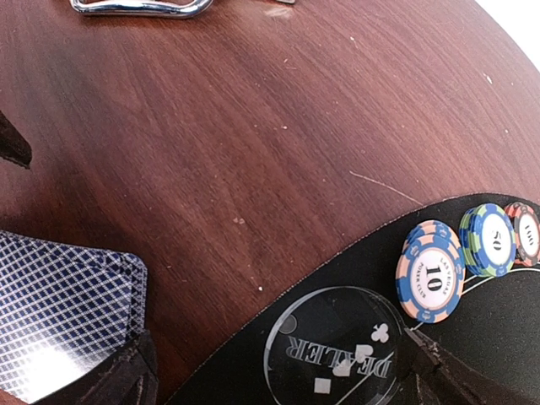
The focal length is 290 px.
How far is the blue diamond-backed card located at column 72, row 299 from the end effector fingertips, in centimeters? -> 7.7 centimeters
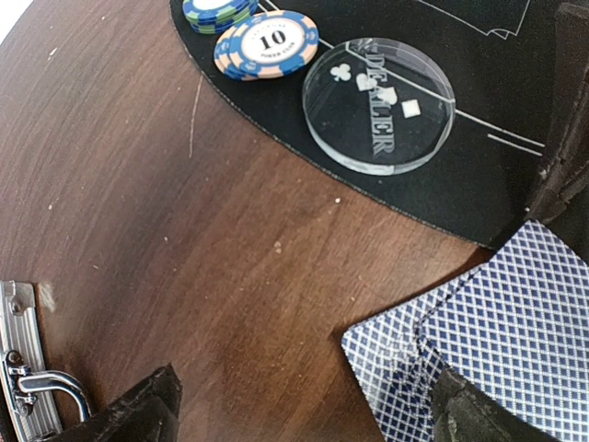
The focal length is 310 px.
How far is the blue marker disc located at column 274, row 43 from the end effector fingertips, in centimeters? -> 13.6 centimeters
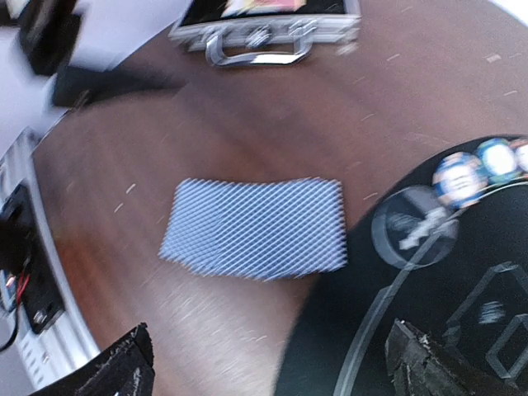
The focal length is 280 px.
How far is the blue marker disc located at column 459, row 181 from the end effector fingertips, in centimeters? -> 18.5 centimeters
